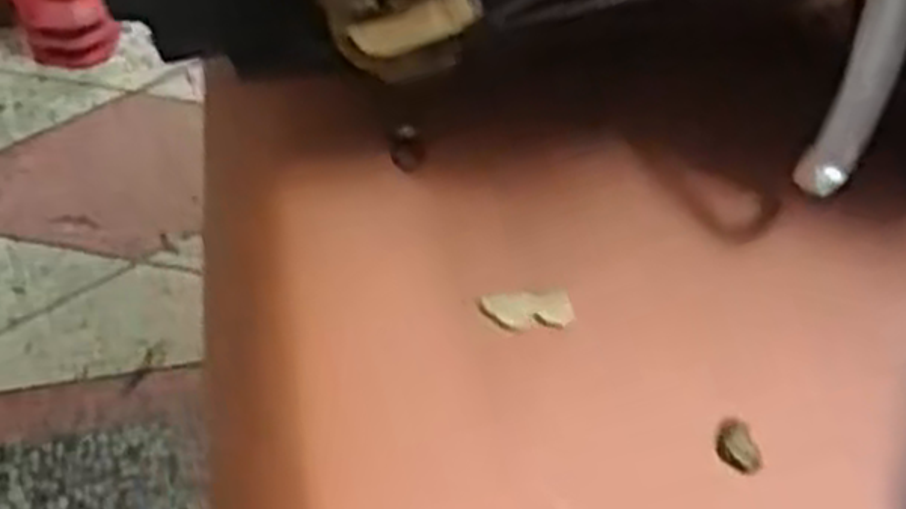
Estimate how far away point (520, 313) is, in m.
0.321
